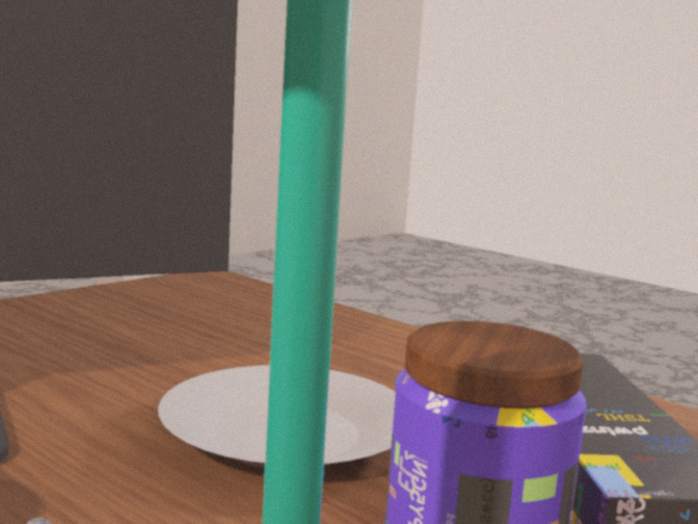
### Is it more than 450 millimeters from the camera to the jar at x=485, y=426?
No.

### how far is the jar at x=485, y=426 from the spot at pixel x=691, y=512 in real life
~129 millimeters.

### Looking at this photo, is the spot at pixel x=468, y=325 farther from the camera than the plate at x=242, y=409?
No.

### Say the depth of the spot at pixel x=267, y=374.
~653 millimeters.

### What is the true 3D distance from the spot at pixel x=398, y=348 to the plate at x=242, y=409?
~219 millimeters.

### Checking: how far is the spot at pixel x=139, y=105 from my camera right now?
~579 millimeters.

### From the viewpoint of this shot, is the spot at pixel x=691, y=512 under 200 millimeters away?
No.

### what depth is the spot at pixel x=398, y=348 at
~796 millimeters.

